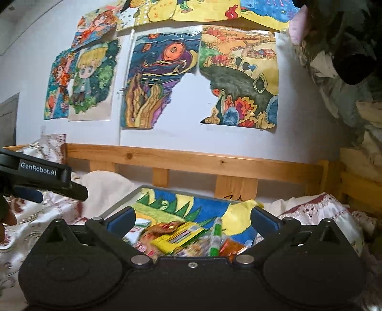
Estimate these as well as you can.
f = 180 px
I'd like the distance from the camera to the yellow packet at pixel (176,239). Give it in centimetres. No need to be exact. Around 30 cm.
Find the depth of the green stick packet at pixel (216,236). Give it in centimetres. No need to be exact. Around 30 cm.
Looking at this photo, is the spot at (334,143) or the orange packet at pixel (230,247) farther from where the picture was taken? The spot at (334,143).
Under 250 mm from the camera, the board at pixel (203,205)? No.
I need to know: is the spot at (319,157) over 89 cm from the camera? No.
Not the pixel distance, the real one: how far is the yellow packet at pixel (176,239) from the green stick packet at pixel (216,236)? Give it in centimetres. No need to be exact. Around 7 cm.
